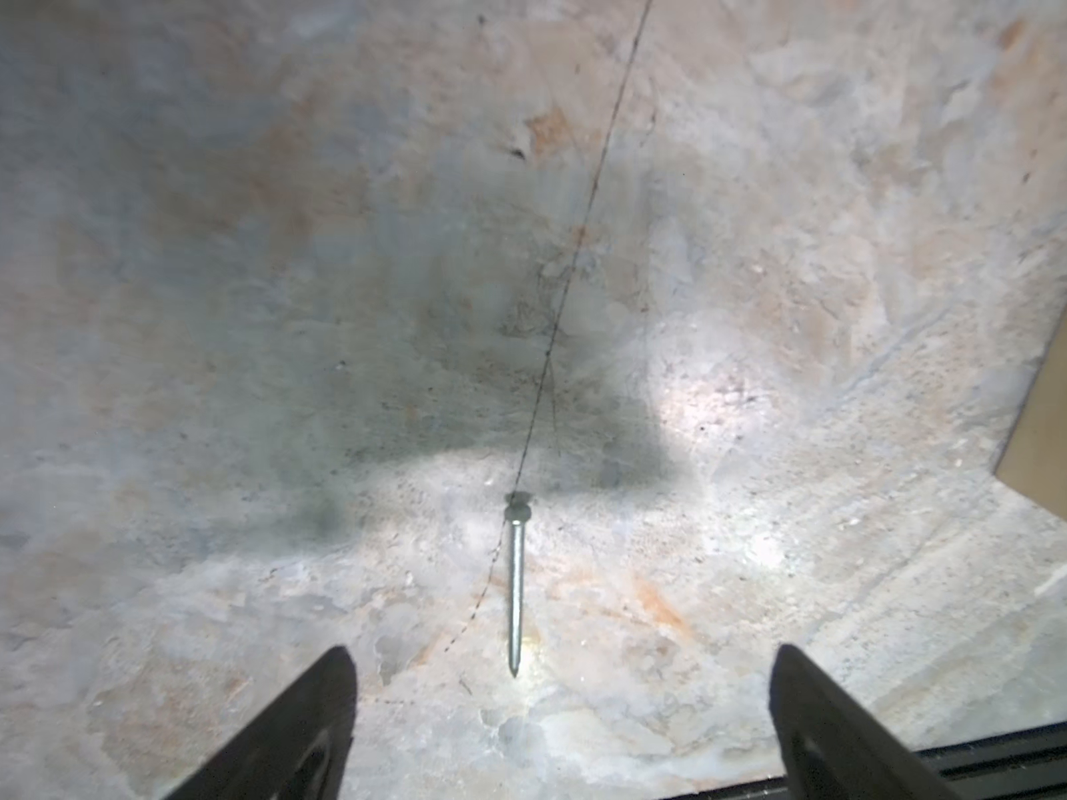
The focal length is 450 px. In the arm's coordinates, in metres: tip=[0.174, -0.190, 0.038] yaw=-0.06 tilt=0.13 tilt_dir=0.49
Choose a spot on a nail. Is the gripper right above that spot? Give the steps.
Nail: at (517, 589)
Where the gripper would land: (547, 554)
Gap right in the image ≈ -0.008 m
Gap up in the image ≈ -0.010 m
Image right, in the arm's axes = (cos(yaw), sin(yaw)) = (cos(-0.06), sin(-0.06)) = (0.998, -0.060)
Image up, in the arm's axes = (-sin(yaw), cos(yaw)) = (0.060, 0.998)
Move = gap right × image right + gap up × image up = -0.008 × (0.998, -0.060) + (-0.010) × (0.060, 0.998) = (-0.009, -0.010) m
Target = tip + move = (0.174, -0.190) + (-0.009, -0.010) = (0.165, -0.200) m
Distance to move = √((-0.009)² + (-0.010)²) = 0.013 m
Lined up (within 0.02 m)? 0.013 < 0.02, so yes
